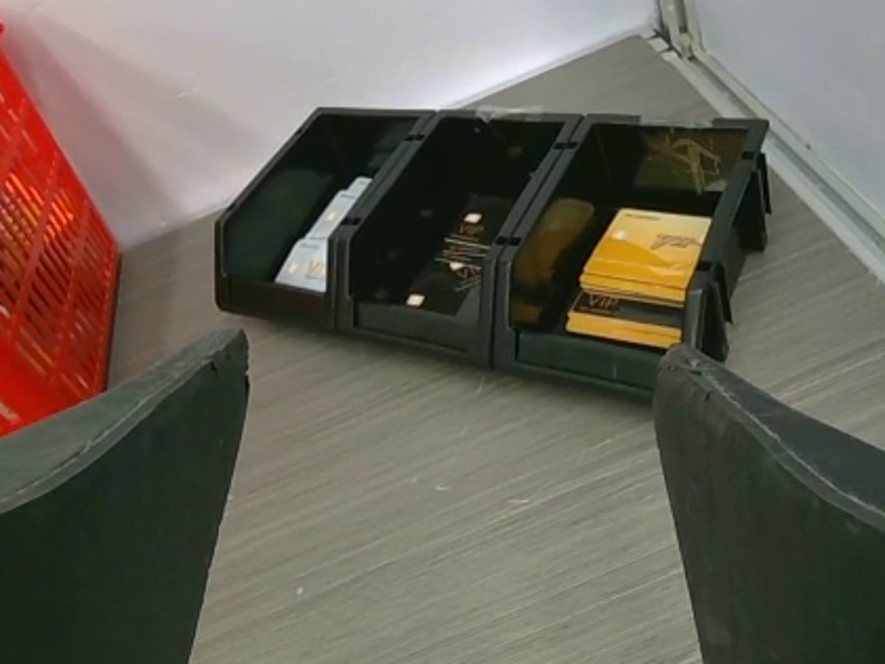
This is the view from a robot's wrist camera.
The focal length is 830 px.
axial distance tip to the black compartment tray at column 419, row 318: 22 cm.
